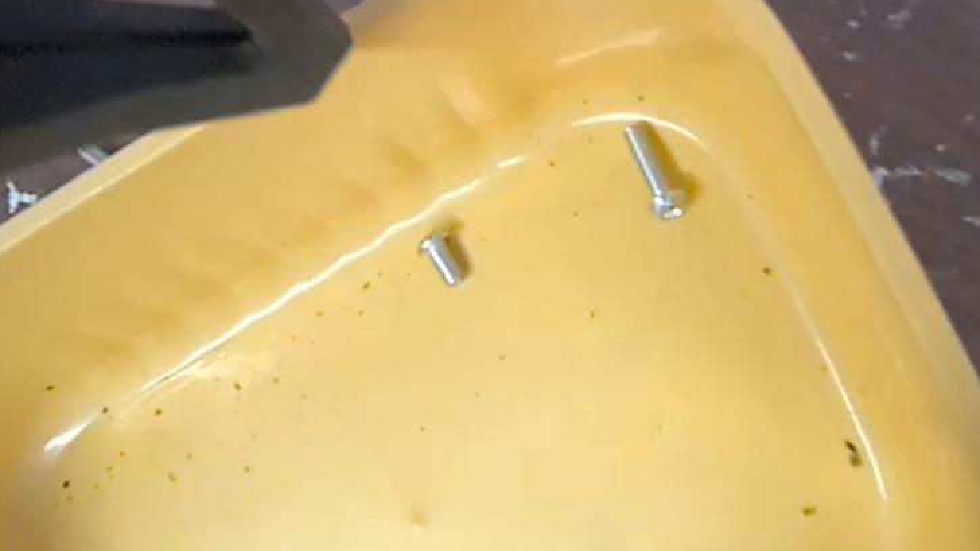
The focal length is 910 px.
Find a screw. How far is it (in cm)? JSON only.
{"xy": [645, 142], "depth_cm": 22.4}
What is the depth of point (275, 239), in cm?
22.2
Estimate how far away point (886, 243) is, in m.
0.15
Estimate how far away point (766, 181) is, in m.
0.22
